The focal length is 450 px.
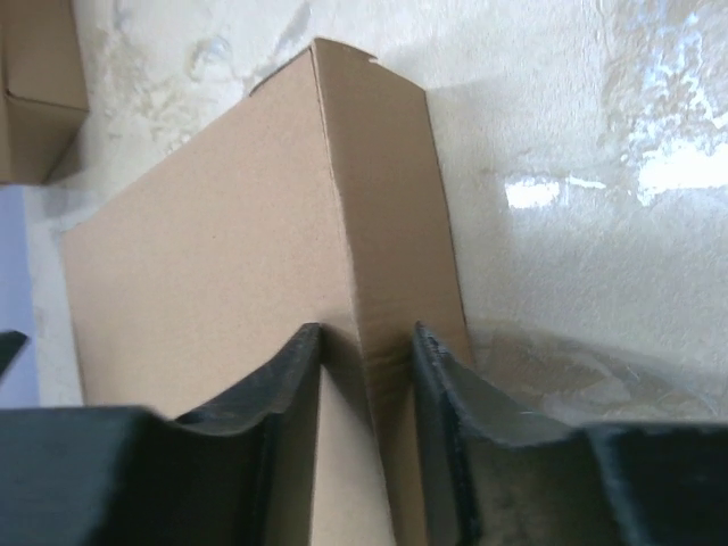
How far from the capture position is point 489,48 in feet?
0.546

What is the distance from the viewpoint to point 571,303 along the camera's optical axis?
15.4 cm

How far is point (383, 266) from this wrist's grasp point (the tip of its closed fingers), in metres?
0.024

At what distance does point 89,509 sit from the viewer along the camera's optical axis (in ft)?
0.096

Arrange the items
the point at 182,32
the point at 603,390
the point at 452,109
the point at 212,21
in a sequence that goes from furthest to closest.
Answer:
the point at 182,32, the point at 212,21, the point at 452,109, the point at 603,390

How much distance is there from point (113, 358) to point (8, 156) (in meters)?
0.242

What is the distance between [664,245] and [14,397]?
76.0 cm

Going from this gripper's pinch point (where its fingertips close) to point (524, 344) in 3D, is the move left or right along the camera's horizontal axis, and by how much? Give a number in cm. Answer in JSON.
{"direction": "right", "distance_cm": 5.8}

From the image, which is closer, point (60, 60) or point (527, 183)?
point (527, 183)

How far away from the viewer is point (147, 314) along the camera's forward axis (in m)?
0.229

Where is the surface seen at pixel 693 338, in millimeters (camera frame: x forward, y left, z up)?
(132, -96, -17)

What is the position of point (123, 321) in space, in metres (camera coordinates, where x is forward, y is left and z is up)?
(0.251, 0.141, -0.023)

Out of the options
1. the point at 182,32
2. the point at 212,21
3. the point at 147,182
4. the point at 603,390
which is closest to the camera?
the point at 603,390

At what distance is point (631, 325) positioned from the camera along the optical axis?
0.142 metres

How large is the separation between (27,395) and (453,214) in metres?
0.692

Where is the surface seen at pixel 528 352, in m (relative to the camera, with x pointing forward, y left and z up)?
(0.165, -0.057, -0.027)

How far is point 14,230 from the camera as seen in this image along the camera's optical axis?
60.4 centimetres

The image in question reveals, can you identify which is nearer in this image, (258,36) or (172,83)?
(258,36)

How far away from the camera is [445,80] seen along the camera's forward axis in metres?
0.179

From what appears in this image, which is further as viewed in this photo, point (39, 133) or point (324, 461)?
point (39, 133)

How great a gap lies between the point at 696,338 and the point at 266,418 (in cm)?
12.8

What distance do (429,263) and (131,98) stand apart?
0.329m

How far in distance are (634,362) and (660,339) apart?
0.43 inches

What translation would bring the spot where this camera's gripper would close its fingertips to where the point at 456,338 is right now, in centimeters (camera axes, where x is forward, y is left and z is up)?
(2.2, -3.3, -0.4)

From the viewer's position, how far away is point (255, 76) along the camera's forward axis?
0.257 metres

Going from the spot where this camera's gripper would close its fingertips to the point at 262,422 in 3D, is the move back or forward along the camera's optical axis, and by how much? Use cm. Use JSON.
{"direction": "back", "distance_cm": 8.0}

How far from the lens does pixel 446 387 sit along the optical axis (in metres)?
0.091
